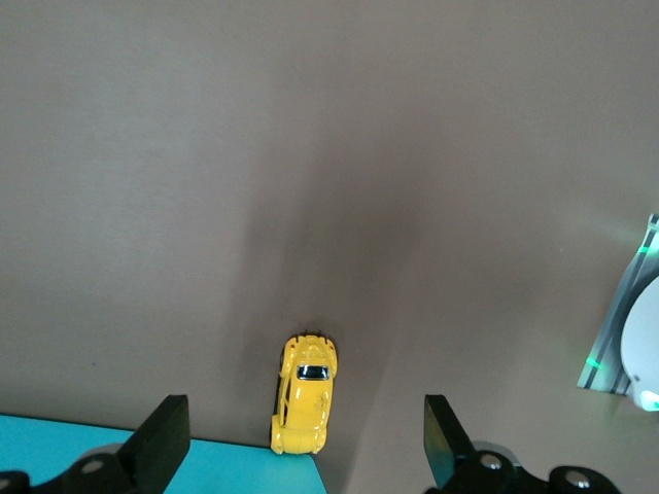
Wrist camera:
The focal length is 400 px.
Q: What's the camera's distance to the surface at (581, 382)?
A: The surface at (581, 382) has a depth from the camera of 16 inches.
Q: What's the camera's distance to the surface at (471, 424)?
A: The surface at (471, 424) has a depth from the camera of 15 inches.
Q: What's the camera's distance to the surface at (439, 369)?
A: The surface at (439, 369) has a depth from the camera of 14 inches.
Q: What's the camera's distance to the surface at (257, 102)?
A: The surface at (257, 102) has a depth from the camera of 11 inches.
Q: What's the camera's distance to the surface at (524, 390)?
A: The surface at (524, 390) has a depth from the camera of 16 inches.
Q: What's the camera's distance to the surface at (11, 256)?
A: The surface at (11, 256) has a depth from the camera of 11 inches.
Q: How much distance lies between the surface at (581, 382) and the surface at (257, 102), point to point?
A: The 3D distance between the surface at (581, 382) and the surface at (257, 102) comes to 16 inches.
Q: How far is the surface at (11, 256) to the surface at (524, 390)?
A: Between the surface at (11, 256) and the surface at (524, 390), the distance is 18 inches.
